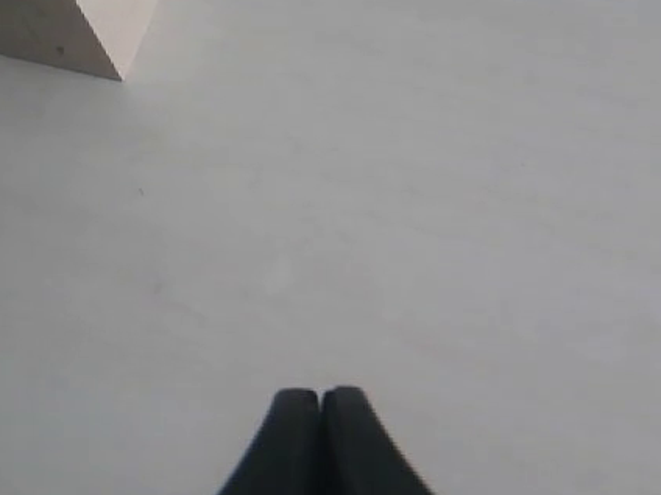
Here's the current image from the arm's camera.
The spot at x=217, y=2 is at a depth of forty-four centimetres.
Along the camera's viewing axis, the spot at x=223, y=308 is thirty-eight centimetres out.
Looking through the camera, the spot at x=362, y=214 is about thirty-nine centimetres away.
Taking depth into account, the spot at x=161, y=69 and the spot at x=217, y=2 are five centimetres apart.
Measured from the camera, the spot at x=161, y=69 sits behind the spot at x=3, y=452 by six centimetres.
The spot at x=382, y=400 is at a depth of thirty-six centimetres.
